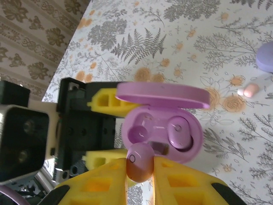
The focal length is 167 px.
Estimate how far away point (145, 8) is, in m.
0.43
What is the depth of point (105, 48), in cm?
46.8
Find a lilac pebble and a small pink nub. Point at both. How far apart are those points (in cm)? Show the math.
Lilac pebble: pixel (264, 57), depth ~ 23.3 cm
Small pink nub: pixel (248, 89), depth ~ 24.3 cm
Gap in the image plane ~ 4.7 cm
Depth gap = 24.3 - 23.3 = 1.0 cm
Straight-line distance = sqrt(gap in the image plane**2 + depth gap**2) = sqrt(4.7**2 + 1.0**2) = 4.8 cm
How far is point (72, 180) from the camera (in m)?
0.07
